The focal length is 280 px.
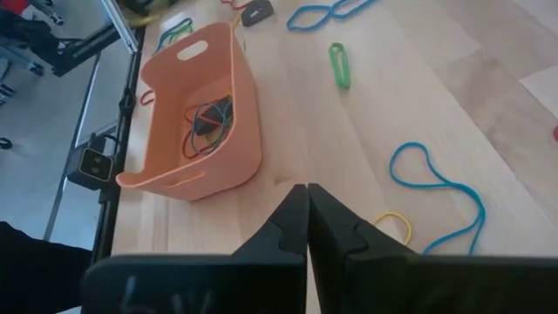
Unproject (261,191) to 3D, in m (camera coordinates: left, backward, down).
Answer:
(0.018, -0.301, 0.037)

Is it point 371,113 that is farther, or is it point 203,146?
point 203,146

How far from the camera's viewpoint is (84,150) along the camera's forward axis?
0.386 metres

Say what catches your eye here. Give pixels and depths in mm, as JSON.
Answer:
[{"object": "bin", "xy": [202, 181], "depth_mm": 280}]

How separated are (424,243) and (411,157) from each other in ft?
0.247

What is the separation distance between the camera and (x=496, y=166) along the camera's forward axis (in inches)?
8.62

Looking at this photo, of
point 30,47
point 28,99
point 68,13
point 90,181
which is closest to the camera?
point 90,181

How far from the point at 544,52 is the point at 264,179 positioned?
0.280m

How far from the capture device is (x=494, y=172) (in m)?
0.218

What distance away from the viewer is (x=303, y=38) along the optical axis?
0.393 metres

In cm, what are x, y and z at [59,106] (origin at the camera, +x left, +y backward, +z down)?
(199.8, -256.9, -45.1)

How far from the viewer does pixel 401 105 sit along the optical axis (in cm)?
27.9

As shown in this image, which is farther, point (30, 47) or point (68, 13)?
point (68, 13)

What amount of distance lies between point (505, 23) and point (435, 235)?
224 millimetres

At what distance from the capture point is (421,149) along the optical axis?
25.0 centimetres

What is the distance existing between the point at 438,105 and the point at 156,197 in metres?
0.337

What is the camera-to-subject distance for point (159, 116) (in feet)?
1.204

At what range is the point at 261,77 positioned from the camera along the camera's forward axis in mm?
391
